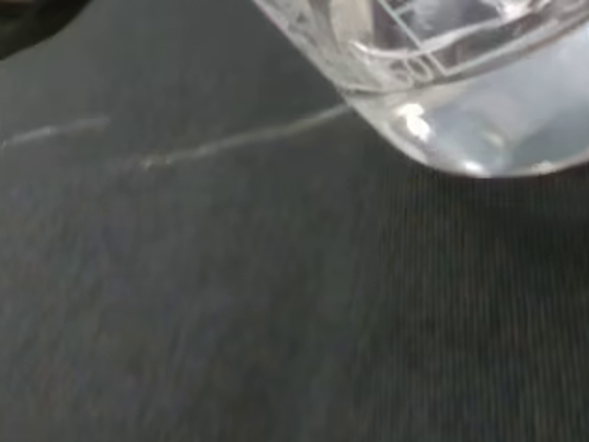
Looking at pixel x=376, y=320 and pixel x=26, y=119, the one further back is pixel x=26, y=119.
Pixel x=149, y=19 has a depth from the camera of 0.238 m.
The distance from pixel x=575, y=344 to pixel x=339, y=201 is 0.047 m.
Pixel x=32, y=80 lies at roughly 0.264 m from the camera.
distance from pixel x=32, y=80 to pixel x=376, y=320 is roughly 0.153 m
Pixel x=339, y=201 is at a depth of 0.155 m.
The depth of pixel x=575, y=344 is 0.116 m.
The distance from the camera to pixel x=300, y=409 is 0.136 m.
